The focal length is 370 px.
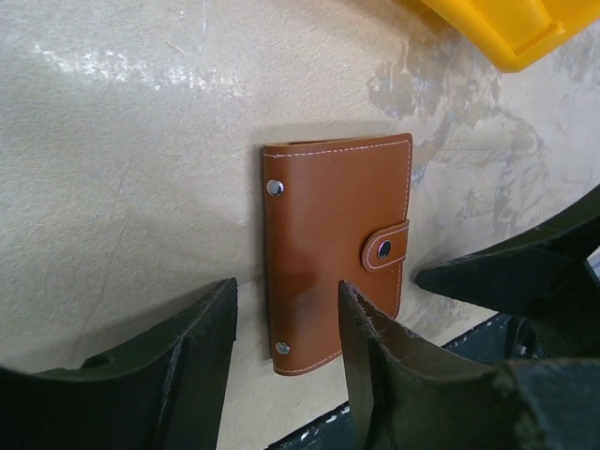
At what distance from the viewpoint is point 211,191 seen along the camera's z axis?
0.135 meters

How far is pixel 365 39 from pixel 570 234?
14.5cm

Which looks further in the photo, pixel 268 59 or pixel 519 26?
pixel 519 26

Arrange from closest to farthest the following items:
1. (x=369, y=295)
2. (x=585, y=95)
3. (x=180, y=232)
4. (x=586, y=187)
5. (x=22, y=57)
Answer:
(x=22, y=57), (x=180, y=232), (x=369, y=295), (x=585, y=95), (x=586, y=187)

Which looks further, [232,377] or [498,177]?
[498,177]

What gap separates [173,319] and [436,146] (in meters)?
0.176

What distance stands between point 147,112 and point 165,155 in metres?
0.014

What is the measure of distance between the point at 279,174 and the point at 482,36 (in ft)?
0.371

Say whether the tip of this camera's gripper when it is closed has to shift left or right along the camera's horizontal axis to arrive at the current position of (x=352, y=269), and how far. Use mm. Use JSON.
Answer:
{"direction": "right", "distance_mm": 30}

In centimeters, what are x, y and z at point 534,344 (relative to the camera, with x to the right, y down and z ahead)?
(25.5, 13.0, 40.2)

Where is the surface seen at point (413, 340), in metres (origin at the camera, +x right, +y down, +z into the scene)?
(0.026, 0.027, 0.087)

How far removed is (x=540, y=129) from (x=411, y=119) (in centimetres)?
17.4

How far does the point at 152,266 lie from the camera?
12.9cm

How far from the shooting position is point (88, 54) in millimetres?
101

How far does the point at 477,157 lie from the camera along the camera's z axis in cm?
24.7

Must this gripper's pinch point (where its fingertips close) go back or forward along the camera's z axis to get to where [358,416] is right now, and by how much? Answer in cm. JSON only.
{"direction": "back", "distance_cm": 5.2}

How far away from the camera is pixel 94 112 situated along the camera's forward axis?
0.347ft

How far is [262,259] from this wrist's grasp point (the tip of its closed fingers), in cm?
1.8

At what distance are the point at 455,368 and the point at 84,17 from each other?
12.5cm

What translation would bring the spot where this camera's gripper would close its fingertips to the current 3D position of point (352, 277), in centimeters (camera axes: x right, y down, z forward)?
(3.0, -0.1, 2.4)

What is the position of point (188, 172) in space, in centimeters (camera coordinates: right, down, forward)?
(-4.1, -2.0, 12.8)

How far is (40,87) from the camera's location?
0.317 ft

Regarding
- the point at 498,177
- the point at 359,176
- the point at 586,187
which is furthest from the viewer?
the point at 586,187

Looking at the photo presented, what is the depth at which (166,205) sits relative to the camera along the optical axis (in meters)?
0.126

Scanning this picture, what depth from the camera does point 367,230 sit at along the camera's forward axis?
170 millimetres

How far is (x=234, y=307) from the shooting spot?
14.1cm

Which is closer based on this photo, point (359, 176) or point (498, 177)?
point (359, 176)
